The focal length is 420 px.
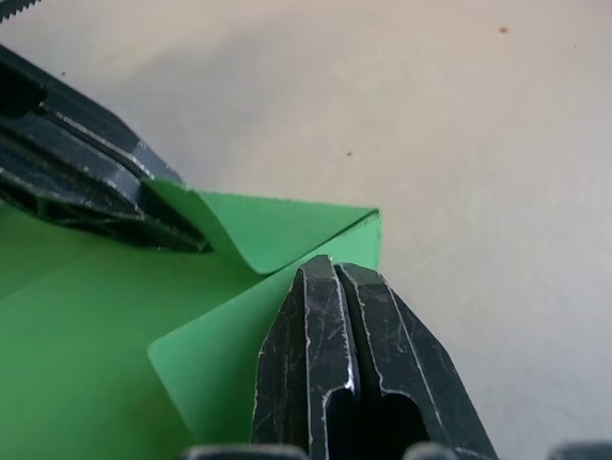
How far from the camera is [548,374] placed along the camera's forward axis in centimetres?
9.5

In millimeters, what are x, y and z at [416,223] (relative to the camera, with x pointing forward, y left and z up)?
(122, -32, 2)

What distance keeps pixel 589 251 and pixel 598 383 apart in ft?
0.121

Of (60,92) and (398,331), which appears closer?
(398,331)

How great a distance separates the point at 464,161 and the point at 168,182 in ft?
0.302

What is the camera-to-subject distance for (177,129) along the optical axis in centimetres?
14.9

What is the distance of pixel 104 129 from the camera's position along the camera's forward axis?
0.101m

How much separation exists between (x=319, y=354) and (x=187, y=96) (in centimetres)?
13.0

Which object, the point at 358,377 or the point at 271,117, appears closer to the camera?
the point at 358,377

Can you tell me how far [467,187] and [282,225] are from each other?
0.197ft

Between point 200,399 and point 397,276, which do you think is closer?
point 200,399

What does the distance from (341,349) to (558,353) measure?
2.54 inches

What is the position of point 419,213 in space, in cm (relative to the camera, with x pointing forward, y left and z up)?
(12.4, -3.4, 0.5)

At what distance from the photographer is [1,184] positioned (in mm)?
98

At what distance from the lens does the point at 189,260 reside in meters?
0.111

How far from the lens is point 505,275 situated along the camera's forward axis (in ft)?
0.362

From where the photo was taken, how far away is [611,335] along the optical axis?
10.0 cm

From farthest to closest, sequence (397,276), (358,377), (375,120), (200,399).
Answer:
(375,120)
(397,276)
(200,399)
(358,377)

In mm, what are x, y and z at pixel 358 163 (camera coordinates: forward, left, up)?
(137, -17, 22)

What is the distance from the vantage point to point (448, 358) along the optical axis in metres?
0.066

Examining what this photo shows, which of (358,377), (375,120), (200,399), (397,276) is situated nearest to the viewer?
(358,377)

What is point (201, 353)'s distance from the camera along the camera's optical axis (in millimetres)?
90
